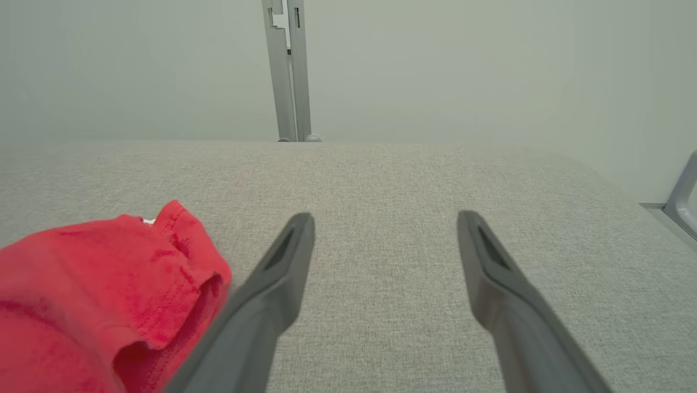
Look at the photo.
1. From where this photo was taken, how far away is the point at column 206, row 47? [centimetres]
The depth of the point at column 206, row 47 is 73.0 cm.
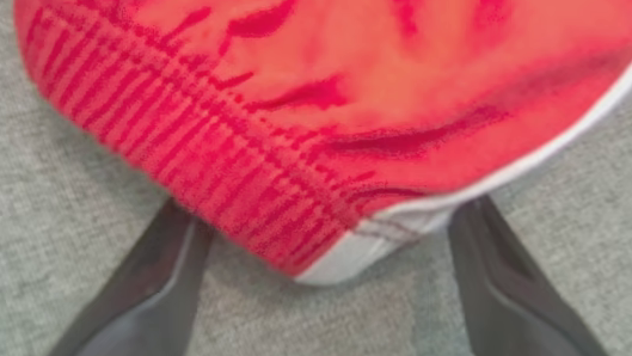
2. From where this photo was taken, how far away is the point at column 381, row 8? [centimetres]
The depth of the point at column 381, row 8 is 8.4 cm.
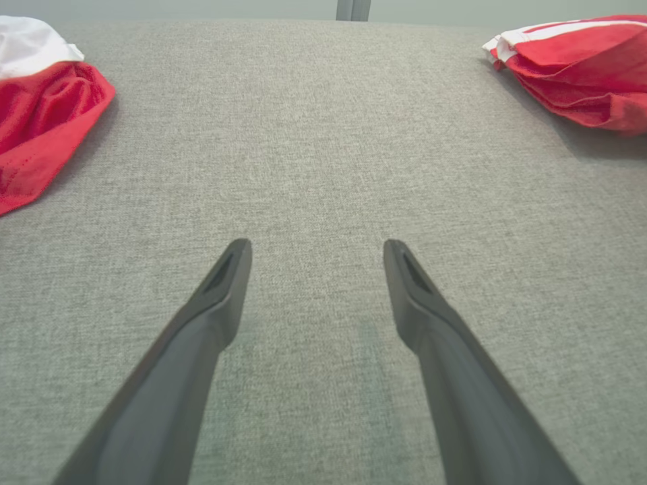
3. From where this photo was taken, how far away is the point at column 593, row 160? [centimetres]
The depth of the point at column 593, row 160 is 20.9 cm.
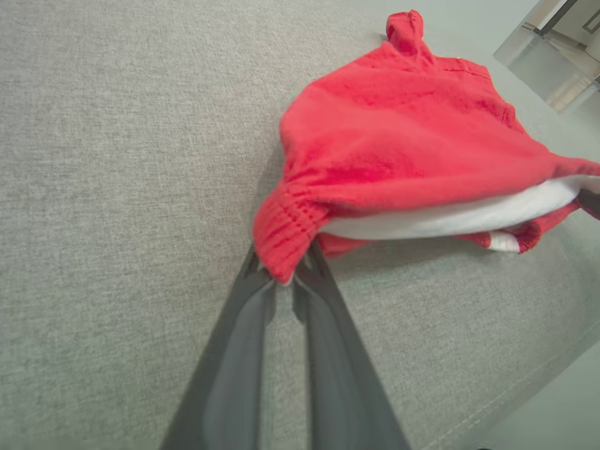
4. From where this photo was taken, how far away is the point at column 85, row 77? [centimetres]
The depth of the point at column 85, row 77 is 14.5 cm.
